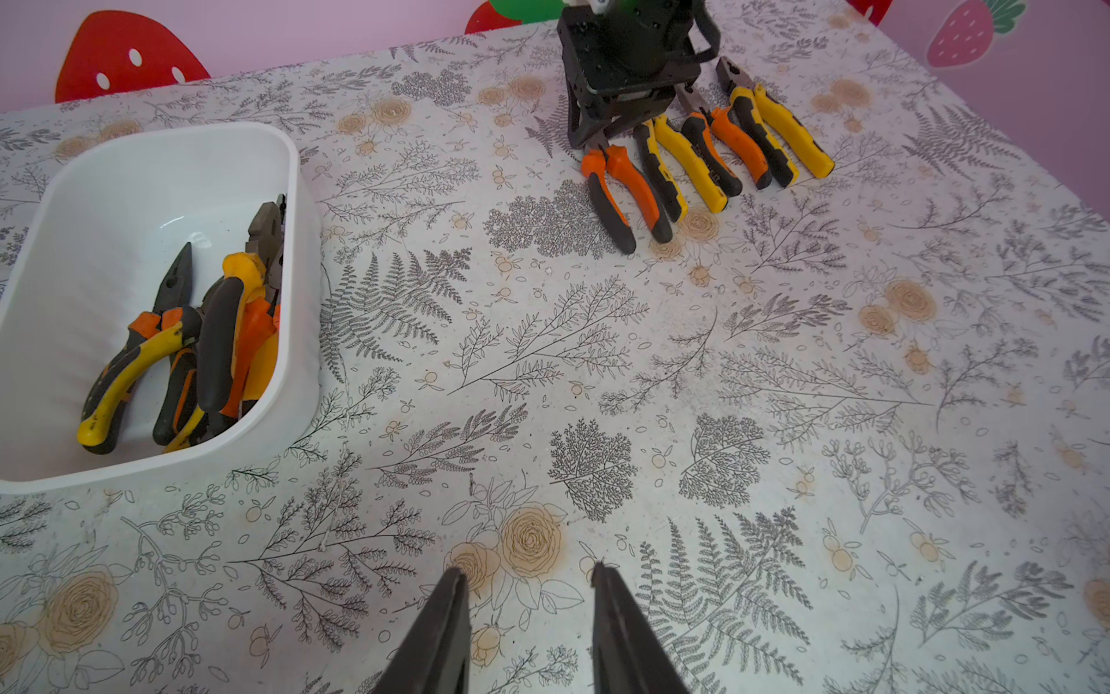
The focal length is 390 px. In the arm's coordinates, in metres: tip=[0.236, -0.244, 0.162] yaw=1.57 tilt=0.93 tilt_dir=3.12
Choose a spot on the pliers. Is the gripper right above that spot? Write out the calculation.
Pliers: pixel (753, 107)
Spot straight below the gripper: (535, 573)
Error right in the picture ≈ 0.212 m
Error up in the picture ≈ 0.376 m
Picture right, in the arm's axes = (cos(yaw), sin(yaw)) = (cos(1.57), sin(1.57)) = (0.001, 1.000)
Picture up, in the arm's axes = (-sin(yaw), cos(yaw)) = (-1.000, 0.001)
Move = error right * picture right + error up * picture up = 0.212 * (0.001, 1.000) + 0.376 * (-1.000, 0.001) = (-0.376, 0.212) m
Target = tip + move = (0.236, -0.244) + (-0.376, 0.212) = (-0.140, -0.032) m
Distance to move = sqrt((-0.376)^2 + 0.212^2) = 0.432 m
Lined up (within 0.02 m)? 0.432 >= 0.02, so no
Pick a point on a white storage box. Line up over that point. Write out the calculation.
White storage box: pixel (163, 189)
Spot straight below the gripper: (535, 573)
Error right in the picture ≈ -0.284 m
Error up in the picture ≈ 0.246 m
Picture right, in the arm's axes = (cos(yaw), sin(yaw)) = (cos(1.57), sin(1.57)) = (0.001, 1.000)
Picture up, in the arm's axes = (-sin(yaw), cos(yaw)) = (-1.000, 0.001)
Move = error right * picture right + error up * picture up = -0.284 * (0.001, 1.000) + 0.246 * (-1.000, 0.001) = (-0.246, -0.284) m
Target = tip + move = (0.236, -0.244) + (-0.246, -0.284) = (-0.010, -0.528) m
Distance to move = sqrt((-0.246)^2 + (-0.284)^2) = 0.376 m
Lined up before the move (within 0.02 m)? 0.376 >= 0.02, so no
